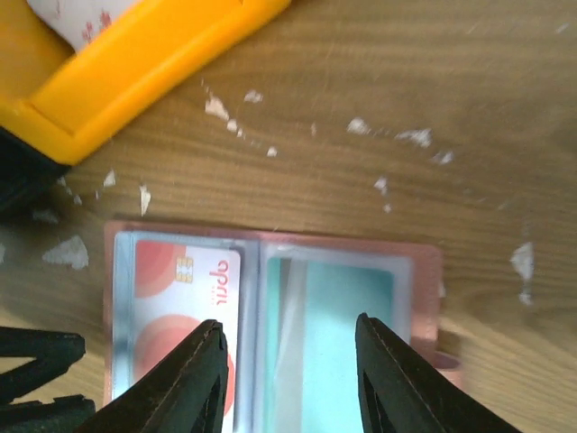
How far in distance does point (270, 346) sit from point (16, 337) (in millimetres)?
107

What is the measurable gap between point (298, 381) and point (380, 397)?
72 mm

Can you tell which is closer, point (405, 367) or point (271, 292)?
point (405, 367)

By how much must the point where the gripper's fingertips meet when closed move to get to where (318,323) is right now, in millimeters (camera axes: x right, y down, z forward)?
(11, 9, 45)

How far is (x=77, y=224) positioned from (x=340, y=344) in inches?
6.06

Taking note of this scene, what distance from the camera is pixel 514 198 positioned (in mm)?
129

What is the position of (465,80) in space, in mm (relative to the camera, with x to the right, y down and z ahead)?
(67, -52, 133)

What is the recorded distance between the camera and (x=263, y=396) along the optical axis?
0.497 feet

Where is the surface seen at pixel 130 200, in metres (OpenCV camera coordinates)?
(-0.082, -0.009, 0.181)

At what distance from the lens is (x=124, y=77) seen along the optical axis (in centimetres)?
13.5

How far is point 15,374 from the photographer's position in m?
0.155

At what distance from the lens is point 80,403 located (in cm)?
13.2

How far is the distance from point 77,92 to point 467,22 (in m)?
0.152

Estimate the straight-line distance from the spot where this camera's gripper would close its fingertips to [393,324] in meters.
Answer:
0.052

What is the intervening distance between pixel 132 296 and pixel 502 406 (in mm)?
163

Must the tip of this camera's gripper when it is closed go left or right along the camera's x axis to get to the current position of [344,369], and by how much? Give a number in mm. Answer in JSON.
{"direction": "right", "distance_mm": 21}

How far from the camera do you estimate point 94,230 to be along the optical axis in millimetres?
189

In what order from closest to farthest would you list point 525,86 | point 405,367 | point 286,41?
point 405,367 < point 525,86 < point 286,41

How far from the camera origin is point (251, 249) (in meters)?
0.153

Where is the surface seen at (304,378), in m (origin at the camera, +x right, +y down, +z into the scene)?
(0.006, 0.066, 0.144)

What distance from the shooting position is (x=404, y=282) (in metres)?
0.133

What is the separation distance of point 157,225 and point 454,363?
14.7 centimetres

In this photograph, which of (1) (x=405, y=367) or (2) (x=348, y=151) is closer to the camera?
(1) (x=405, y=367)

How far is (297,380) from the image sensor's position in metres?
0.145

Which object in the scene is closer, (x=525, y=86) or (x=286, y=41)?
(x=525, y=86)

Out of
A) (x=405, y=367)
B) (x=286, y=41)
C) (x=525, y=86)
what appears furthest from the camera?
(x=286, y=41)

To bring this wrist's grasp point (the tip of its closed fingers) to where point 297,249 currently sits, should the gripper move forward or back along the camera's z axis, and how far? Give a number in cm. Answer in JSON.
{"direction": "forward", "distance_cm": 5.1}
